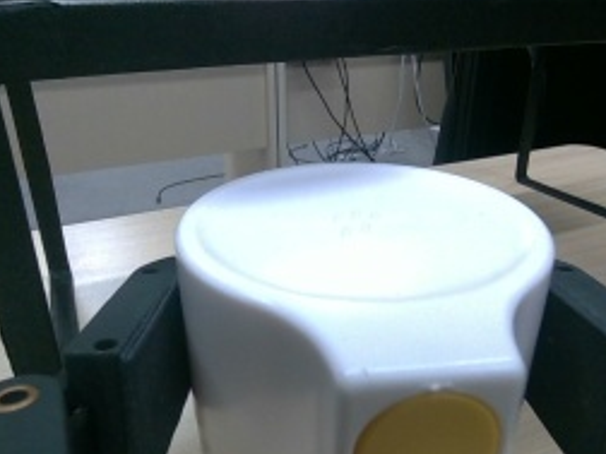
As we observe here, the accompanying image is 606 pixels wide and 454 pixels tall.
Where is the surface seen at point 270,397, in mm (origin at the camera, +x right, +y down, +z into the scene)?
(-4, 21, 63)

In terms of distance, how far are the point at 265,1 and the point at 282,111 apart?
142.9cm

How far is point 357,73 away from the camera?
5.275ft

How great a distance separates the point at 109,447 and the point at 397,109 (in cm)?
174.1

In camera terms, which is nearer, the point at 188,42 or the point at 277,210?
the point at 277,210

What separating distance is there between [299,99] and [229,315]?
155.3cm

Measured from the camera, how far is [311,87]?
1.565 meters

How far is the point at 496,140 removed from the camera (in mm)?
1472

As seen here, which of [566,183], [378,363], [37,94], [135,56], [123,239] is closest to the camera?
[378,363]

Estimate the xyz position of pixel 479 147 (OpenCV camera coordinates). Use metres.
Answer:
(0.509, -0.227, 1.508)

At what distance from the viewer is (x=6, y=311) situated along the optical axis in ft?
0.425

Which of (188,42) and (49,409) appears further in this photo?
(188,42)

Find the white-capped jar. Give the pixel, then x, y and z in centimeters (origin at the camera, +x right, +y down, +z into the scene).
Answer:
[359,323], at (0.6, 1.1, 5.7)

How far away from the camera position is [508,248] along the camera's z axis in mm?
72

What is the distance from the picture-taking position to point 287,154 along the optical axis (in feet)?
5.336

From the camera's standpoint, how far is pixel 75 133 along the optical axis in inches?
54.11

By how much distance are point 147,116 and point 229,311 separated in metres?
1.454

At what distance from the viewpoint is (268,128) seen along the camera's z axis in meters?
1.574
